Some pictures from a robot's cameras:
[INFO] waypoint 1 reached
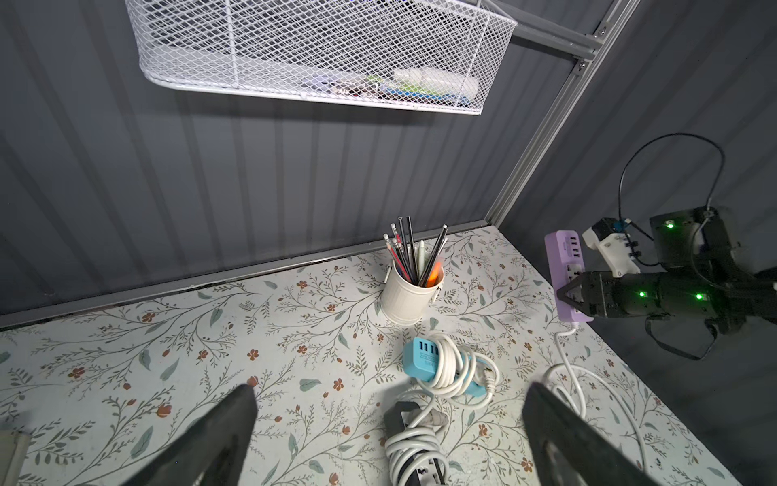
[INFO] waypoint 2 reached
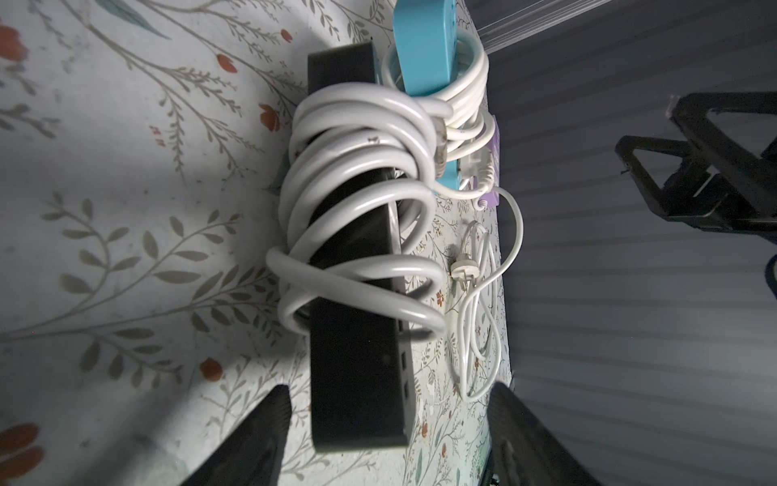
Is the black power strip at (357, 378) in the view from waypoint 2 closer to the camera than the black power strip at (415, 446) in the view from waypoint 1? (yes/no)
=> Yes
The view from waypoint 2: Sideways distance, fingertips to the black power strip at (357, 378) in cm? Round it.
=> 1 cm to the left
